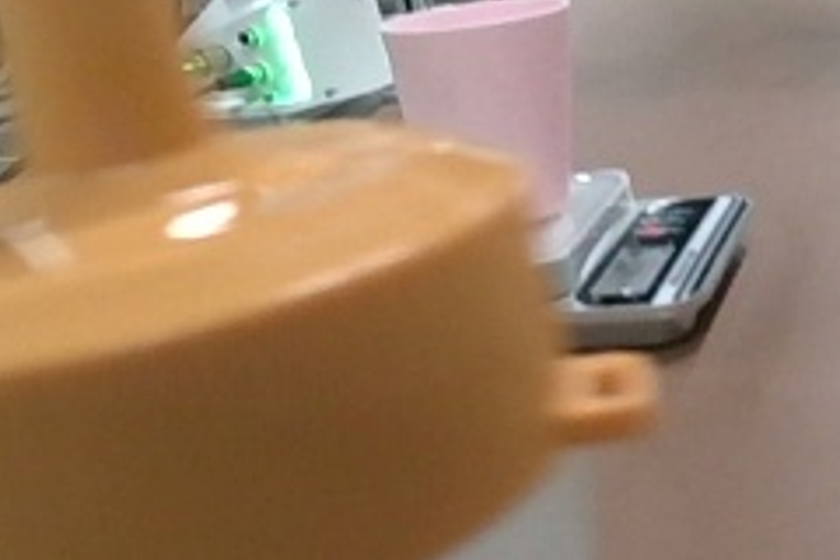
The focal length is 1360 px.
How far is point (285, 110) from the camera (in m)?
1.135
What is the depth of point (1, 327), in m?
0.071
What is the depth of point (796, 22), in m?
1.201
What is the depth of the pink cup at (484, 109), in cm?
52.8
